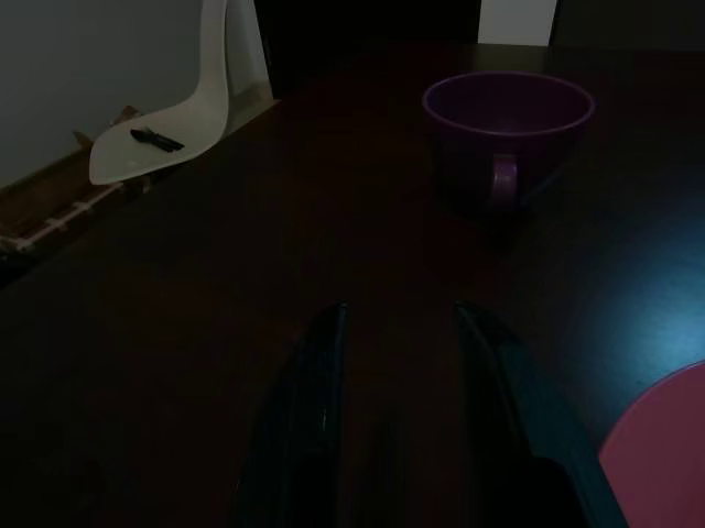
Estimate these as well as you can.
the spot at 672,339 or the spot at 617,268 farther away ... spot at 617,268
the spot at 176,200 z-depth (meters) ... 0.321
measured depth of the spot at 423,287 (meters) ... 0.235
